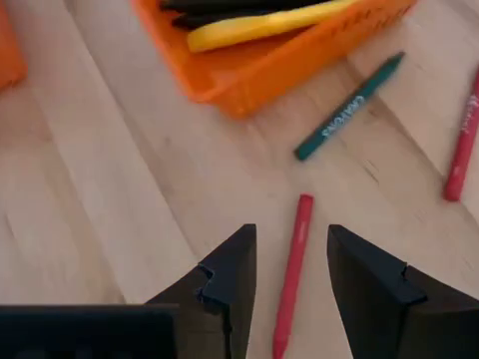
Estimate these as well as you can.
Which vertical way does the arm shift, in its camera's picture, to aim straight at the red crayon at x=291, y=261?
Down
Teleop check — nudging the hand 9.7 centimetres forward, would it still be short of the red crayon at x=291, y=261? True or false?
False
